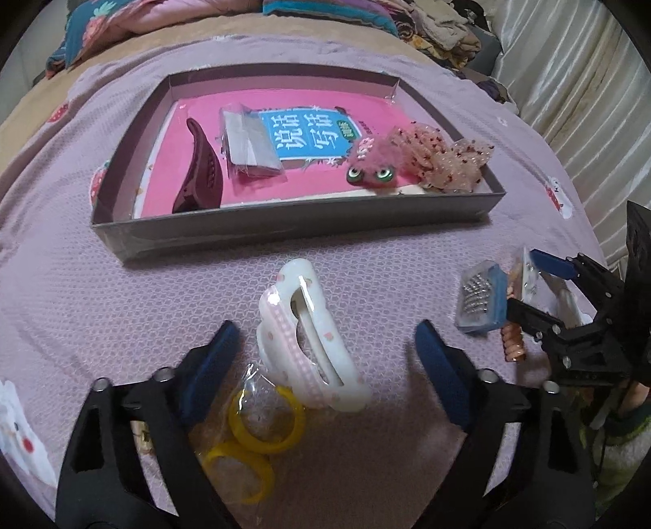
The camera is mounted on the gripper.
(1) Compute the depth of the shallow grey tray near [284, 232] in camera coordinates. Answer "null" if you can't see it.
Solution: 14.1 cm.
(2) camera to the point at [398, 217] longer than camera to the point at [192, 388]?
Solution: Yes.
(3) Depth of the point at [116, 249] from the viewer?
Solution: 10.9 cm.
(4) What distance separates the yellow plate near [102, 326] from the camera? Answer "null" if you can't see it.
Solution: null
